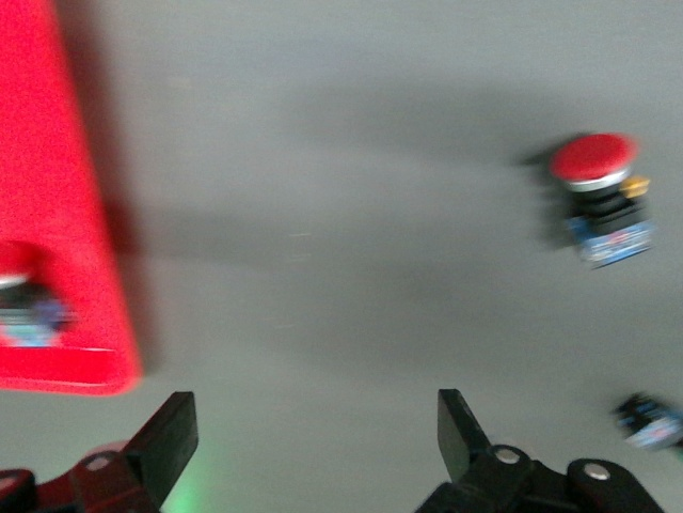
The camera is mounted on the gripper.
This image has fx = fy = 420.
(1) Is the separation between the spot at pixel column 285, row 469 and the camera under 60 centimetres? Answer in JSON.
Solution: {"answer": true}
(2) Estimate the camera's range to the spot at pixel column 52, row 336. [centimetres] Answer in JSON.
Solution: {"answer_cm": 30.7}
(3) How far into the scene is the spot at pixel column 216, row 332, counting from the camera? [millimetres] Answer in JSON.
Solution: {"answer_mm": 335}
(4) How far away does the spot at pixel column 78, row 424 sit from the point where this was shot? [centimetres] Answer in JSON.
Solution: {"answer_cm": 40.6}
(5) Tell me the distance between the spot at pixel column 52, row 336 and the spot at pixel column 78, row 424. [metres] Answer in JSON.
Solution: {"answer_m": 0.153}
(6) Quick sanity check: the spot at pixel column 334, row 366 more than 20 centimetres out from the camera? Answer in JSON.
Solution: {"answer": true}
